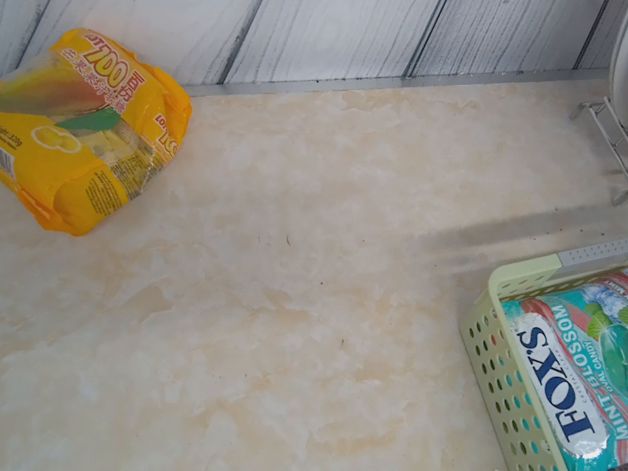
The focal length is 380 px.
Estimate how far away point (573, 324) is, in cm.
29.3
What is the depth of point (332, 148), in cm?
41.6
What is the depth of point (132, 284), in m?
0.340
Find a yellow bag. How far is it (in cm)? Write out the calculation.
Position in the image: (73, 129)
Opposite edges: (11, 188), (136, 58)
Span in the image = √((136 - 11)² + (188 - 58)²) = 180 px
Physical span ≈ 15.3 cm
Distance from the camera = focal length · physical span / span in the image = 380 · 15.3 / 180 = 32.3 cm
